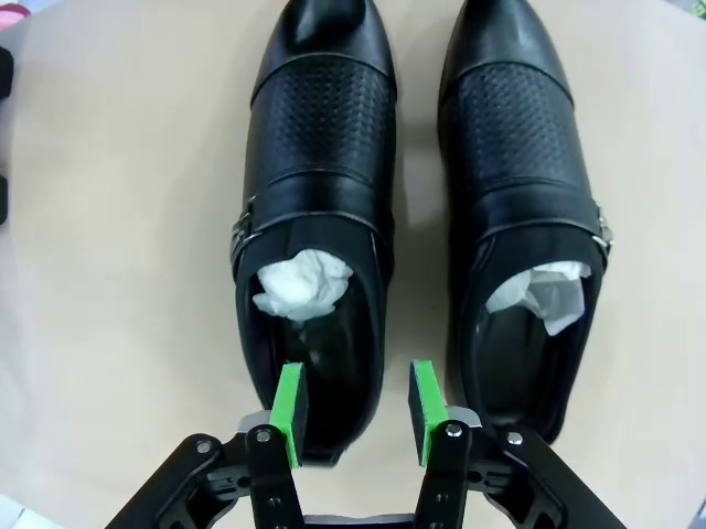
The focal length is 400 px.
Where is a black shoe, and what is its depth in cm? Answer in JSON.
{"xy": [320, 165], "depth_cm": 17.1}
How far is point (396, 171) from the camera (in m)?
0.240
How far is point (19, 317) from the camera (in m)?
0.287
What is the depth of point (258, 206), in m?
0.172
